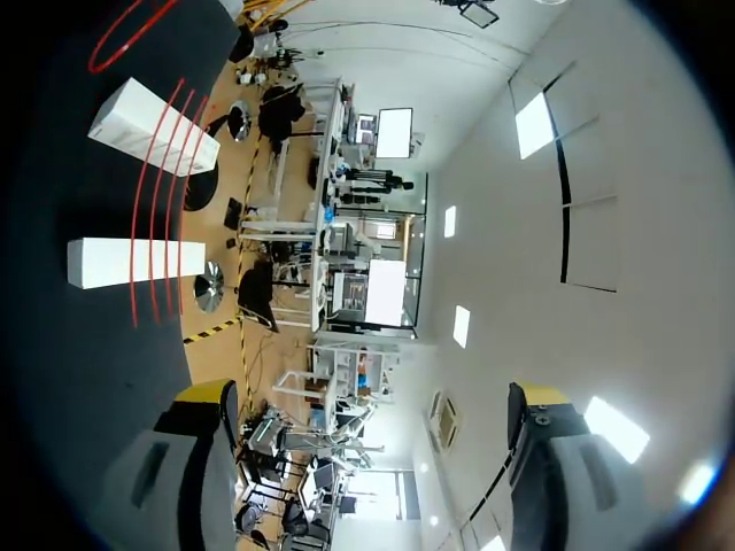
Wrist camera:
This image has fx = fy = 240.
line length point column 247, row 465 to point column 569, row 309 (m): 3.236
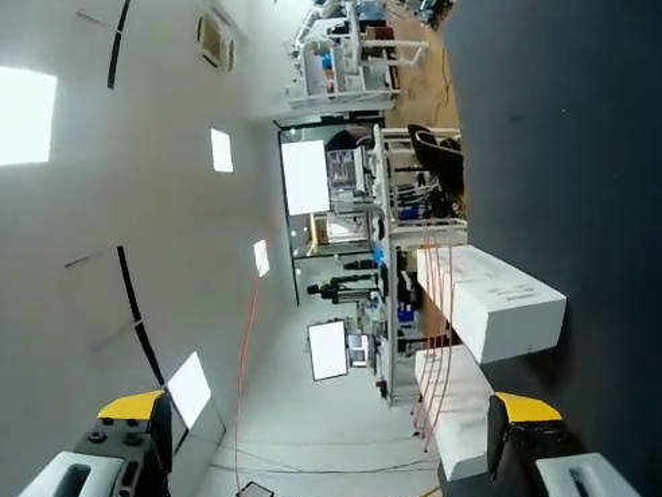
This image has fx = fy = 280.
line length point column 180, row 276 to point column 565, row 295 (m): 2.858
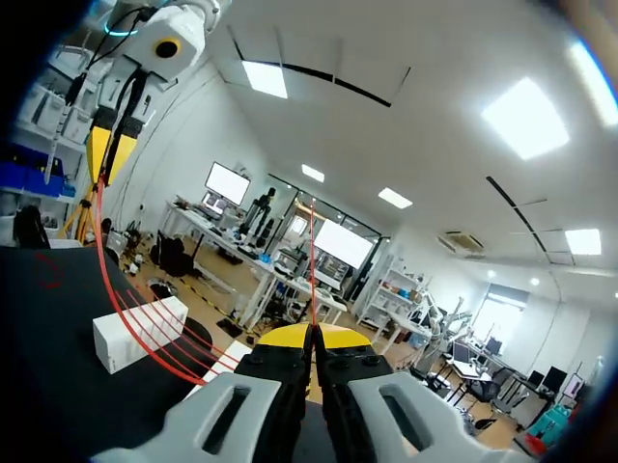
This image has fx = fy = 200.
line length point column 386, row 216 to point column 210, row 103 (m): 4.459
